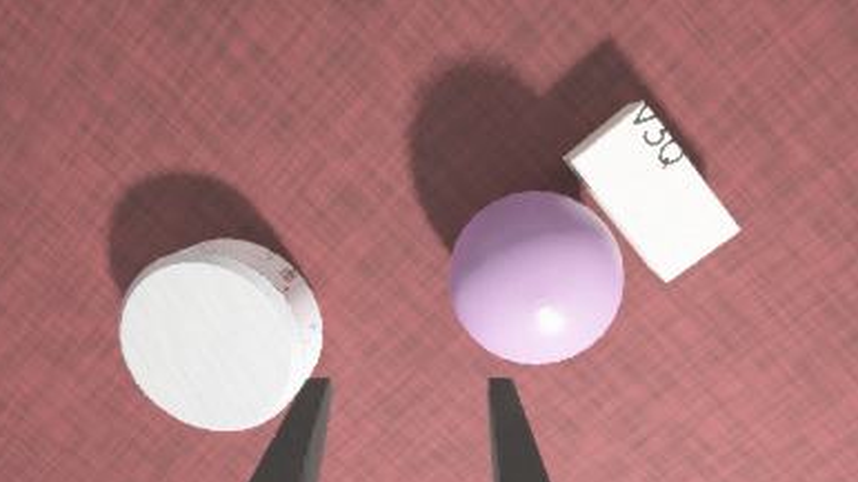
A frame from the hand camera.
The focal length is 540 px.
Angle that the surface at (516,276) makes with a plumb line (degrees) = 69
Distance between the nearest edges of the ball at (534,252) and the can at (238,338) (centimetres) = 6.7
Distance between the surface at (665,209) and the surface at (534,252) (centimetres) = 6.4
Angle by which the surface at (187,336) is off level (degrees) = 0
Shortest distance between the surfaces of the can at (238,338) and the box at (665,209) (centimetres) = 12.8
